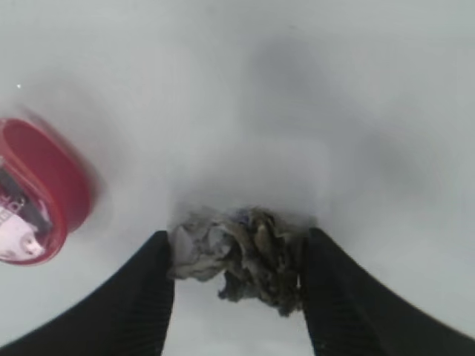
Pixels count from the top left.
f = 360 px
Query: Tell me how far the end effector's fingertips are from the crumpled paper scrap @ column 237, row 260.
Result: 0.011 m
